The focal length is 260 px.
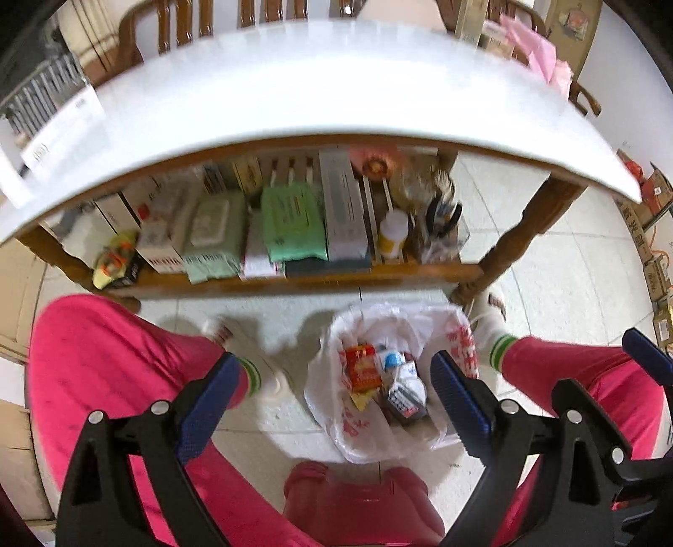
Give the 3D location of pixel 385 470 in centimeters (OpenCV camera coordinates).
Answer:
(11.1, 41.3, 45.3)

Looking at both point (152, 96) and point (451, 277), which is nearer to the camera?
point (152, 96)

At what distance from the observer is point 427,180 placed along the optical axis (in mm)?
520

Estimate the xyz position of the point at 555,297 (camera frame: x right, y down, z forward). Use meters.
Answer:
(0.721, 0.047, 0.615)

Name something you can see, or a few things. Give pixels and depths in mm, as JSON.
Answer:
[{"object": "black pack", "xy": [405, 406], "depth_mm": 431}, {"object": "red cigarette pack", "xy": [362, 370], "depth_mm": 460}]

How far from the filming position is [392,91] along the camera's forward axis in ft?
0.421

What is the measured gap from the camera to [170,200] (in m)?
0.396

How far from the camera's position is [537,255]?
0.676 metres

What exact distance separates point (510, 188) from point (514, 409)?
1.060 m

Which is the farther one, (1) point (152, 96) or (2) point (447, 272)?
(2) point (447, 272)

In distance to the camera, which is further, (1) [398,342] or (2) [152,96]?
(1) [398,342]

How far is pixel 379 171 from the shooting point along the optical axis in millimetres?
548

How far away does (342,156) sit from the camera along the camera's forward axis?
1.628ft

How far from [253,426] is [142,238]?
0.455 metres

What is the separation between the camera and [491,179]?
0.815 meters

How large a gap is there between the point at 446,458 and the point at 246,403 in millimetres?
482

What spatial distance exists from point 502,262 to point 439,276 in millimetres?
130

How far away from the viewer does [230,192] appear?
0.450 metres
